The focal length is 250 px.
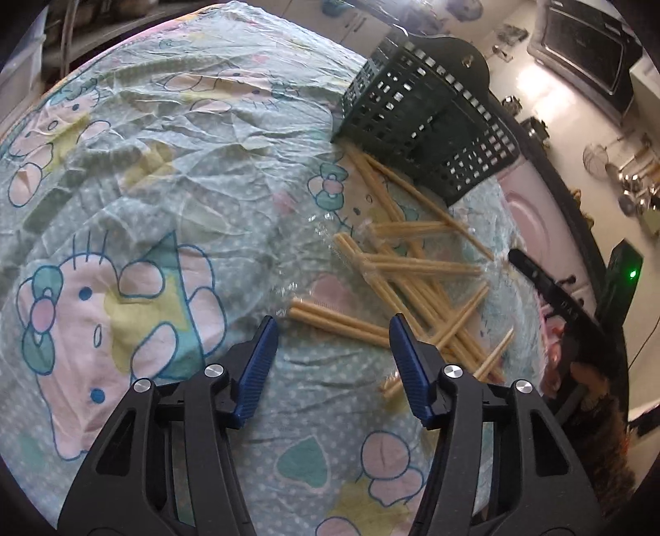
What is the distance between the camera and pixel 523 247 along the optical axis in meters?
0.42

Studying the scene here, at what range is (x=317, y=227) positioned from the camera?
155mm

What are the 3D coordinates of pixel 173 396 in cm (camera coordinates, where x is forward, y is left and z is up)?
(6.5, 5.2, -4.5)

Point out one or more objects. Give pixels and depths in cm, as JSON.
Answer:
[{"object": "dark green perforated utensil basket", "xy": [429, 124], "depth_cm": 19.4}]

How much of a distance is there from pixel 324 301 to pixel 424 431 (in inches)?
4.21

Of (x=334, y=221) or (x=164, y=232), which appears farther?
(x=334, y=221)

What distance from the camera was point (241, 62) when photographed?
0.662ft

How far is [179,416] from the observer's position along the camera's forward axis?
0.06 meters

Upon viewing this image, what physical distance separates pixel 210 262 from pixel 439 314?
15.6 centimetres

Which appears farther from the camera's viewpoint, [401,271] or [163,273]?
[401,271]

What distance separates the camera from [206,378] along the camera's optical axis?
2.74 inches

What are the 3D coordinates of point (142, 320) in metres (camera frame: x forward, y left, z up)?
(0.084, 0.079, -0.024)

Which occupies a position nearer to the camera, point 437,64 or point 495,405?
point 495,405

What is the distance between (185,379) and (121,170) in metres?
0.12

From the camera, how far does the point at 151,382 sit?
2.48 inches

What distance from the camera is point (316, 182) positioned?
173 mm

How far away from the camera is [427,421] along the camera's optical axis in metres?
0.06

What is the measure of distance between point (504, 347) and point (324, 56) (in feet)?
1.61
